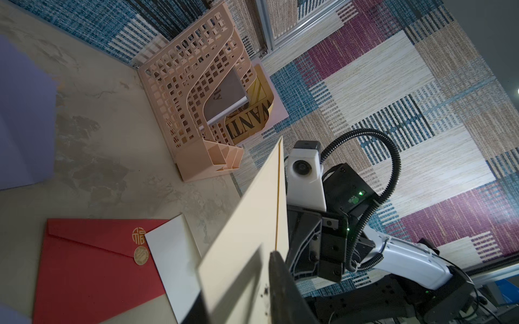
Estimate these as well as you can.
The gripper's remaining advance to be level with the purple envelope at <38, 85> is 17.8 cm.
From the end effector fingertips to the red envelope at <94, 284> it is 22.9 cm.
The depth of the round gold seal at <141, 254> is 27.1 cm.
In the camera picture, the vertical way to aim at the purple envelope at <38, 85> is up.
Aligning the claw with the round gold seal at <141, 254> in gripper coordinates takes 16.3 cm to the left and 15.7 cm down.
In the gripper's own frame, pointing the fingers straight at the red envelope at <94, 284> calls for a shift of 17.9 cm to the left and 12.8 cm down.
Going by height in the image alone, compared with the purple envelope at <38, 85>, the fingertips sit lower.
